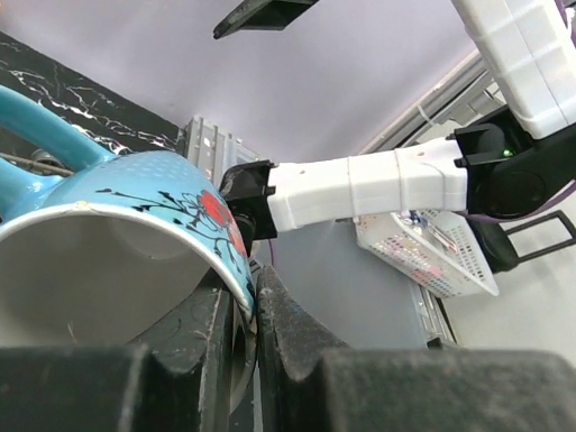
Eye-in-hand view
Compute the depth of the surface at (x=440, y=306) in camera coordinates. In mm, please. 938 millimeters
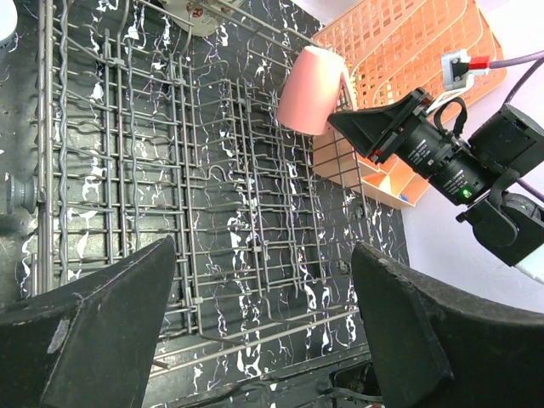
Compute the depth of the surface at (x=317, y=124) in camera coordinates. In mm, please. 471 millimeters
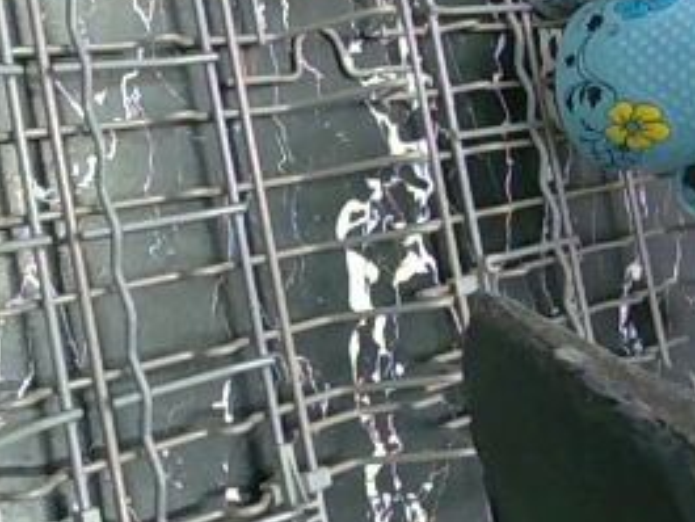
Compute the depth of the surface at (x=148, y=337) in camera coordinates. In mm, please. 370 millimeters
